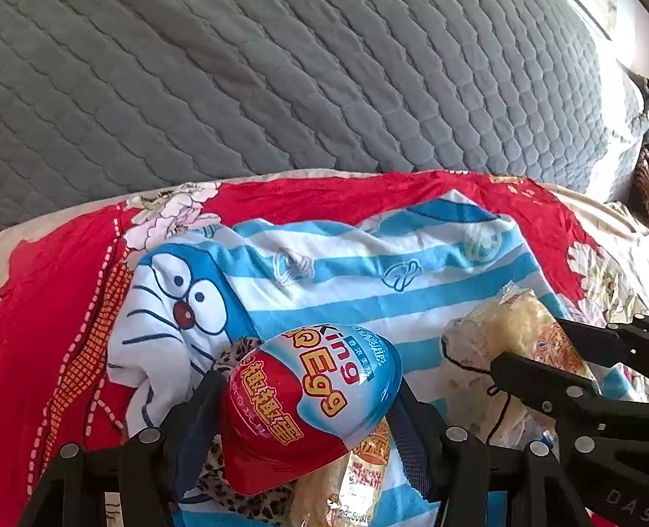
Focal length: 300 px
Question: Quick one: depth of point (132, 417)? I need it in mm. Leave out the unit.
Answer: 104

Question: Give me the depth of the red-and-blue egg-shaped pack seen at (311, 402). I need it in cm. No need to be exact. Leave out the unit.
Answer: 8

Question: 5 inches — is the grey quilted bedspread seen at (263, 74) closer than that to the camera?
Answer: No

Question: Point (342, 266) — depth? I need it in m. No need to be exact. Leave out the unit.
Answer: 0.21

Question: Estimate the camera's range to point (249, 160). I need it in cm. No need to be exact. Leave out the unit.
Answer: 38

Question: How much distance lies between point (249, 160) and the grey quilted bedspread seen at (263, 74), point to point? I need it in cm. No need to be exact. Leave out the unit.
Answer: 12

